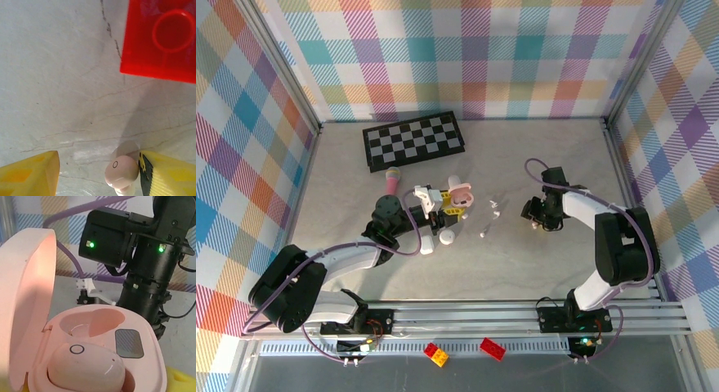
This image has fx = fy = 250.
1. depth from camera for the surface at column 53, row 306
23.1 in
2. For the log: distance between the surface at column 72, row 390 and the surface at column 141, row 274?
10.5 in
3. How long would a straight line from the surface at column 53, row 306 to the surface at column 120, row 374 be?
20.9 in
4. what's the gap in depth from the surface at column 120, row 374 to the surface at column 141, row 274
10.0 in
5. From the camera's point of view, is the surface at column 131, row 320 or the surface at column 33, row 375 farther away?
the surface at column 131, row 320
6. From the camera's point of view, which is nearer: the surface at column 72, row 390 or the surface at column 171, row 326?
the surface at column 72, row 390
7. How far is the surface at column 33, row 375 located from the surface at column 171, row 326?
18.3 in
